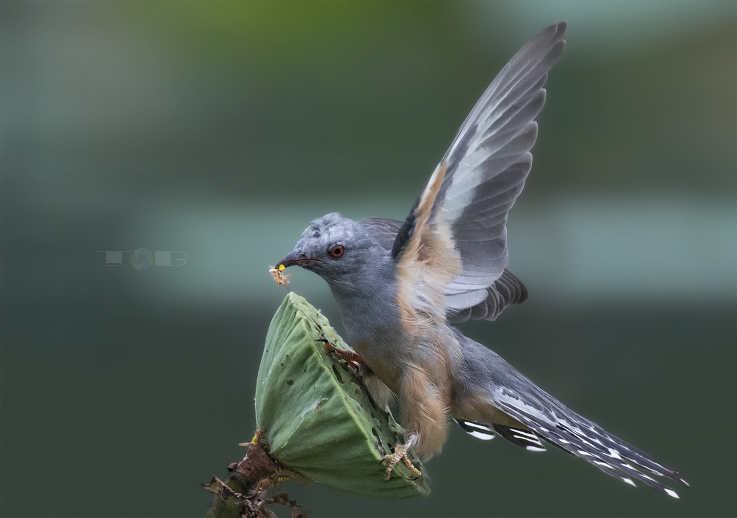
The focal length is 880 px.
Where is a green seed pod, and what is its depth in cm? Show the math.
Pixel: (326, 410)
Edge pixels: (269, 326), (387, 499)
Span in pixels = sqrt((387 - 269)^2 + (499 - 326)^2) = 209 px
Physical span ≈ 9.3 cm
Depth = focal length * physical span / span in pixels = 880 * 9.3 / 209 = 39.2 cm
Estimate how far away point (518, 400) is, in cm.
43.5
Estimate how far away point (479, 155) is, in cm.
40.2
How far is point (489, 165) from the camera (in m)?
0.403
